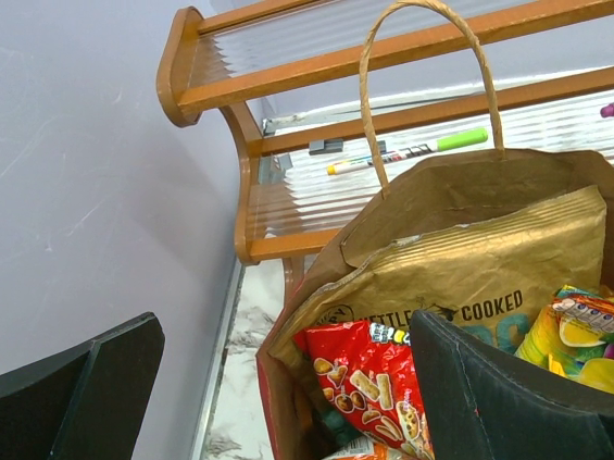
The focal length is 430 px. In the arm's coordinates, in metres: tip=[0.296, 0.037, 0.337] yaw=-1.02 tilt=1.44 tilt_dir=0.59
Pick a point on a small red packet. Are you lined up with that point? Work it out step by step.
Small red packet: pixel (363, 358)
Going straight down, the gripper lands at: (353, 404)
Offset right in the picture ≈ 0.010 m
Offset up in the picture ≈ 0.023 m
Picture right, in the arm's axes = (cos(yaw), sin(yaw)) = (cos(-1.02), sin(-1.02)) = (0.523, -0.852)
Picture up, in the arm's axes = (-sin(yaw), cos(yaw)) = (0.852, 0.523)
Move = offset right · picture right + offset up · picture up = 0.010 · (0.523, -0.852) + 0.023 · (0.852, 0.523) = (0.025, 0.004) m
Goal = tip + move = (0.296, 0.037) + (0.025, 0.004) = (0.321, 0.041) m
Length of the move = √(0.025² + 0.004²) = 0.025 m
Lined up (within 0.02 m)? 0.025 ≥ 0.02, so no
